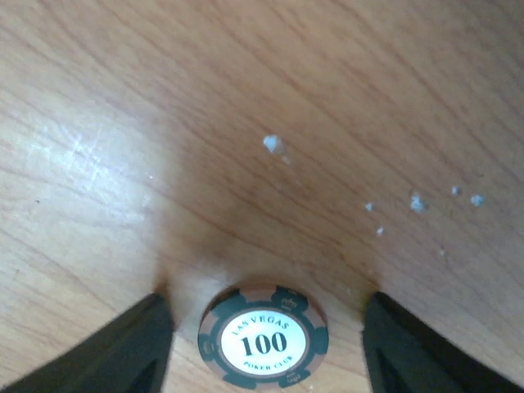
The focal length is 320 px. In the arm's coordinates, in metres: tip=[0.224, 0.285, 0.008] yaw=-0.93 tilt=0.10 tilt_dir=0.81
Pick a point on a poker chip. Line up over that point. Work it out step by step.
Poker chip: pixel (264, 337)
Where the gripper would land: (266, 309)
Error right in the image ≈ 0.000 m
Error up in the image ≈ -0.009 m
Image right, in the arm's axes = (cos(yaw), sin(yaw)) = (cos(-0.93), sin(-0.93)) = (0.598, -0.802)
Image up, in the arm's axes = (-sin(yaw), cos(yaw)) = (0.802, 0.598)
Move = error right · image right + error up · image up = 0.000 · (0.598, -0.802) + (-0.009) · (0.802, 0.598) = (-0.007, -0.005) m
Target = tip + move = (0.224, 0.285) + (-0.007, -0.005) = (0.217, 0.280) m
Length of the move = √((-0.007)² + (-0.005)²) = 0.009 m
Lined up before moving (within 0.02 m)? 0.009 < 0.02, so yes
